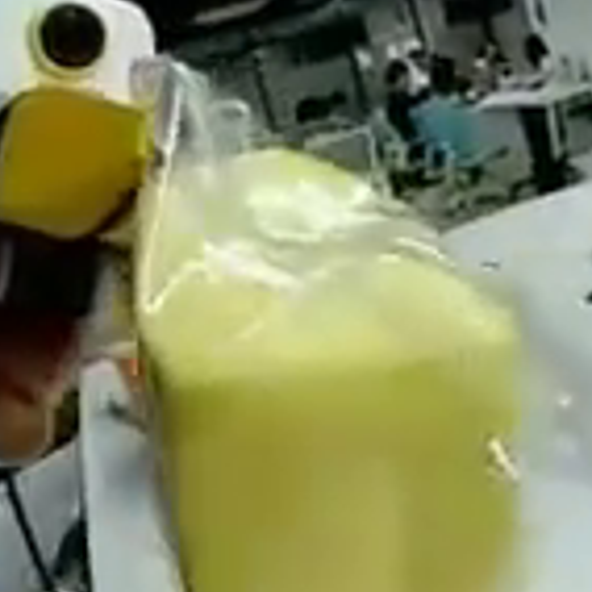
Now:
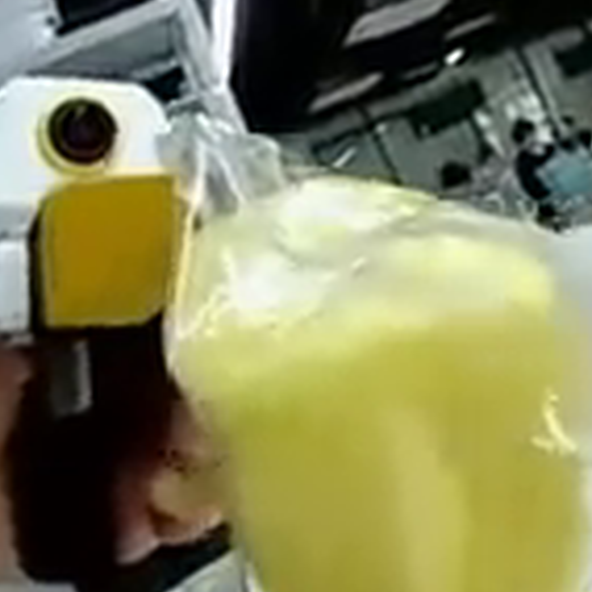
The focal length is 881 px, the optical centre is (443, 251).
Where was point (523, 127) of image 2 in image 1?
[398, 67]
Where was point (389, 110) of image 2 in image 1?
[271, 35]
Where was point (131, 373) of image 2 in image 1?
moved
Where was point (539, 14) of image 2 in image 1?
out of view
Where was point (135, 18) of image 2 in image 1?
out of view
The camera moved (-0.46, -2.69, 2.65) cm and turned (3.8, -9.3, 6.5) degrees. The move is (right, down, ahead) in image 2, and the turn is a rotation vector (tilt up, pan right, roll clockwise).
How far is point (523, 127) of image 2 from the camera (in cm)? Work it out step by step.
In image 1: (398, 67)
Lens distortion: small
Without the rotation = (398, 67) rotated by (-3.8, 9.3, -6.5) degrees = (524, 125)
Shift in y = 125 − 127 = -2 px, too small to triangulate
Estimated depth ≈ 623.1 cm
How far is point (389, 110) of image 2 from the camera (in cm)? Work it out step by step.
In image 1: (271, 35)
Lens distortion: too large to triangulate
Estimated depth ≈ 635.1 cm
